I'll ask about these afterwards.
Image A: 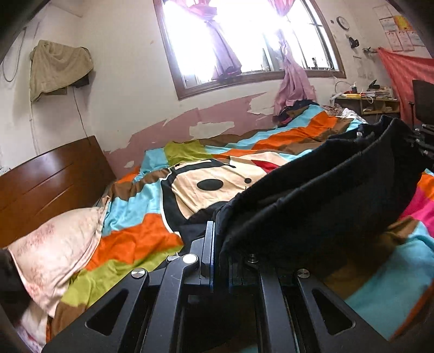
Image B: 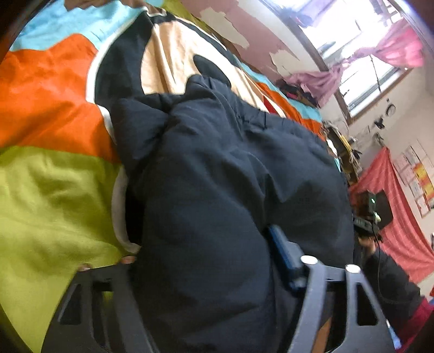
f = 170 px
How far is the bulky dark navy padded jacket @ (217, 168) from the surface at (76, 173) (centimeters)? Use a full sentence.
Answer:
The real-world distance between the bulky dark navy padded jacket @ (217, 168) and the surface at (76, 173) is approximately 12.7 cm.
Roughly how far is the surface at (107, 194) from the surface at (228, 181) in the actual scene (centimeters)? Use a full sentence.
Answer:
The direct distance between the surface at (107, 194) and the surface at (228, 181) works out to 10.8 cm.
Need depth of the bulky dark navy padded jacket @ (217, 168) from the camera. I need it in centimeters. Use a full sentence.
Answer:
The camera is separated from the bulky dark navy padded jacket @ (217, 168) by 9.8 cm.
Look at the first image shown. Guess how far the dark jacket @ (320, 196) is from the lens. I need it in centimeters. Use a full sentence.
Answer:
From where the picture was taken, the dark jacket @ (320, 196) is about 7.7 cm away.
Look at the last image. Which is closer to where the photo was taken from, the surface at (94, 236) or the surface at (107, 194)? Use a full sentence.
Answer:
Checking the surface at (94, 236) against the surface at (107, 194), the one with less depth is the surface at (94, 236).
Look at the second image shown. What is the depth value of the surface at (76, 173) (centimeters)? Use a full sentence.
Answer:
Looking through the camera, the surface at (76, 173) is about 10.8 cm away.
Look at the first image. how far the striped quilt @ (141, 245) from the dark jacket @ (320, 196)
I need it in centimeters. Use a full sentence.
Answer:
The real-world distance between the striped quilt @ (141, 245) and the dark jacket @ (320, 196) is approximately 55.2 cm.
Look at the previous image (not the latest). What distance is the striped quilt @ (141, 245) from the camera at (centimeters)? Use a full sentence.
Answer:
The depth of the striped quilt @ (141, 245) is 48.7 cm.
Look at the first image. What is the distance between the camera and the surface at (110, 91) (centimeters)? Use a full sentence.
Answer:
The image puts the surface at (110, 91) at a depth of 108.7 cm.
